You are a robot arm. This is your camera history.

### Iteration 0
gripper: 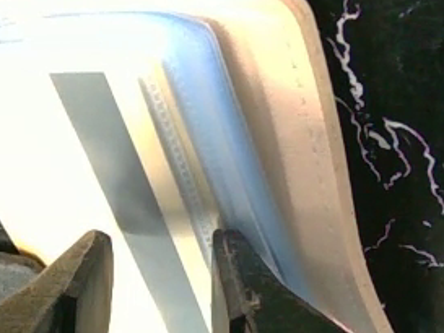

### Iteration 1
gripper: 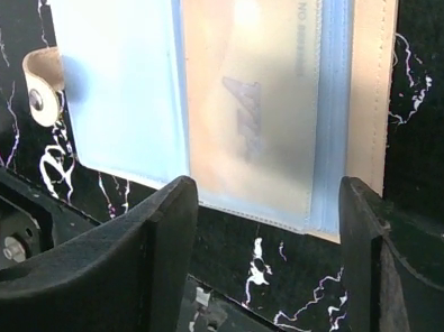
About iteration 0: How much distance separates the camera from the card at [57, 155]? 151 mm
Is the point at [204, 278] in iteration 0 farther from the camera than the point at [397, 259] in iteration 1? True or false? True
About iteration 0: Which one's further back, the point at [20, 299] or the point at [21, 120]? The point at [21, 120]
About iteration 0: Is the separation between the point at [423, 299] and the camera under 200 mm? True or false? True
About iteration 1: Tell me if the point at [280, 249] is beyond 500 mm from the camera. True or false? False
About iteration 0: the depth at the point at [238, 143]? 122 mm
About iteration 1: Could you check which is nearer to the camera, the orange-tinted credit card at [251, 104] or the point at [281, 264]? The orange-tinted credit card at [251, 104]
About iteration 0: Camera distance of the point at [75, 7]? 130 mm
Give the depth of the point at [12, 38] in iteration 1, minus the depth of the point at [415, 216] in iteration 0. 145 mm
